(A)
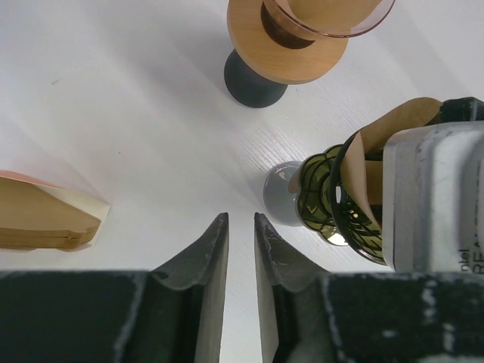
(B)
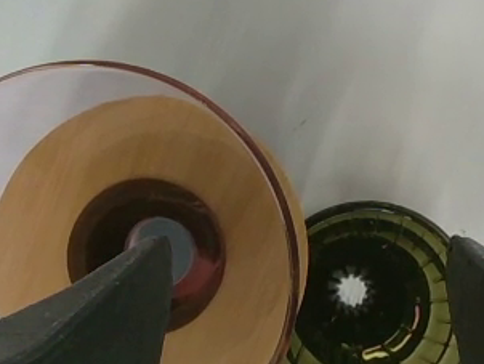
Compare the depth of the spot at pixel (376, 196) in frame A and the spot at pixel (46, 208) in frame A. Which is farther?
the spot at pixel (46, 208) in frame A

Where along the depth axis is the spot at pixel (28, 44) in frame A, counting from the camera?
approx. 35.5 cm

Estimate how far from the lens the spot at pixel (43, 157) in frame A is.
approx. 35.3 cm

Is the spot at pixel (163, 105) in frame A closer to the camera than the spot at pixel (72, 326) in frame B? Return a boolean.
false

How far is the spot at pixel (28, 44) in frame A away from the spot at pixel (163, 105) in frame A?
approx. 17.2 cm

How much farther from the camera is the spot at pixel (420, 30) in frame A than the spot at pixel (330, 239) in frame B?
16.0 cm

